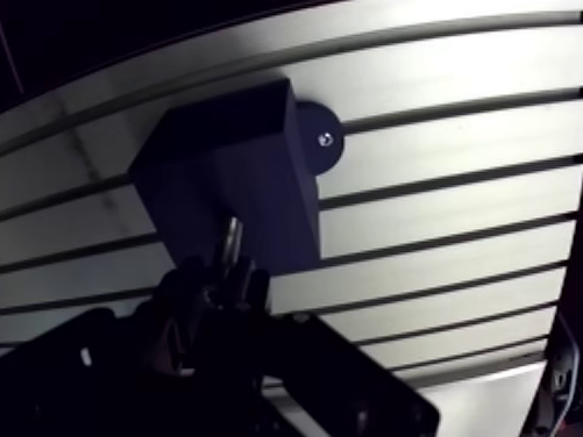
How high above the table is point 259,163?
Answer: 6.9 centimetres
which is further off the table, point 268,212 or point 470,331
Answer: point 268,212
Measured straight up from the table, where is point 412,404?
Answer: 18.7 centimetres
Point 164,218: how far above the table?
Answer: 7.1 centimetres
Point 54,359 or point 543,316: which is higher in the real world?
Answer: point 54,359
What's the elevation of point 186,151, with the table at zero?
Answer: 6.4 centimetres
